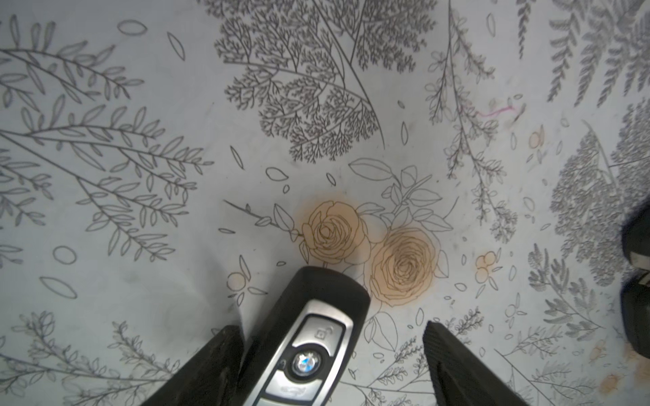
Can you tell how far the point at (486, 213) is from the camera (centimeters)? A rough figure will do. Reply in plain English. About 12 centimetres from the camera.
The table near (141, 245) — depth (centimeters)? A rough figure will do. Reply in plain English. The table near (141, 245) sits about 8 centimetres away.
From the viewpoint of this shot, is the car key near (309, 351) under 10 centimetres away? Yes
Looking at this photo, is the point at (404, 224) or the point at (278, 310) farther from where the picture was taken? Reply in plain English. The farther one is the point at (404, 224).
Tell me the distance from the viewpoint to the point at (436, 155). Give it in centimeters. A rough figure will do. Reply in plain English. Roughly 11 centimetres.
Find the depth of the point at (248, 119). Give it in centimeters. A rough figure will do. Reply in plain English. Looks like 8 centimetres.
